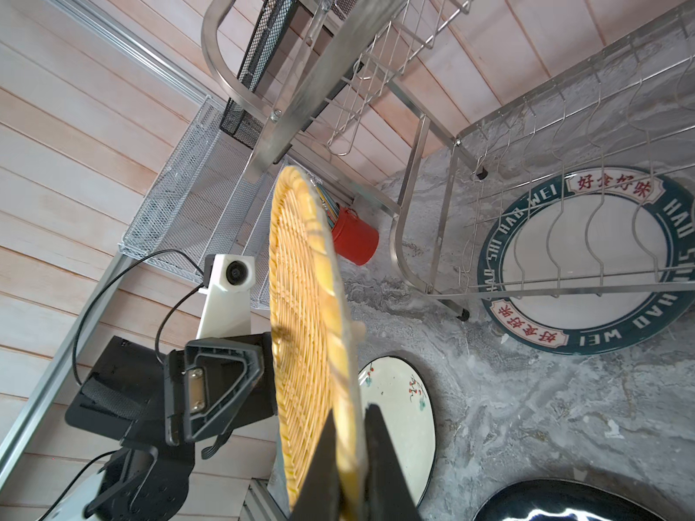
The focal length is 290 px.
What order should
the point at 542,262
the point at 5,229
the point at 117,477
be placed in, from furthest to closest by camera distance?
the point at 5,229 → the point at 542,262 → the point at 117,477

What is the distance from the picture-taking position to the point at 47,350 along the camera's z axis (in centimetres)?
52.8

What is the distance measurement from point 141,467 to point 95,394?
76 mm

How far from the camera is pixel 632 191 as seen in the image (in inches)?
11.27

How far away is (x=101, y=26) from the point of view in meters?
0.607

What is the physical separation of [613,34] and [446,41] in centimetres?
22.0

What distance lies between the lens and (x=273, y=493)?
59.3cm

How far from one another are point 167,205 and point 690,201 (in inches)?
27.53

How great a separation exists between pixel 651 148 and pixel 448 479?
1.319 ft

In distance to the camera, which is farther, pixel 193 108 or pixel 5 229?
pixel 193 108

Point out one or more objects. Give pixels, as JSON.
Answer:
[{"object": "green-lettered plate", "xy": [596, 262]}]

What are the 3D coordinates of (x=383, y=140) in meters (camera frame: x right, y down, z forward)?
(0.086, -0.269, 0.689)

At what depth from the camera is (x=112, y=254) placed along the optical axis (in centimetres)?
59.4

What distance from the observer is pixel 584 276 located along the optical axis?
29.0 cm

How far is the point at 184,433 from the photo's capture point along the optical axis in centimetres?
20.6

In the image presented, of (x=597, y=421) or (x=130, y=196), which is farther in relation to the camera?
(x=130, y=196)

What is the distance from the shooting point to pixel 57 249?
1.811 feet

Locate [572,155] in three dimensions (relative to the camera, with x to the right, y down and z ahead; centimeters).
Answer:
(29.0, -12.7, 36.7)
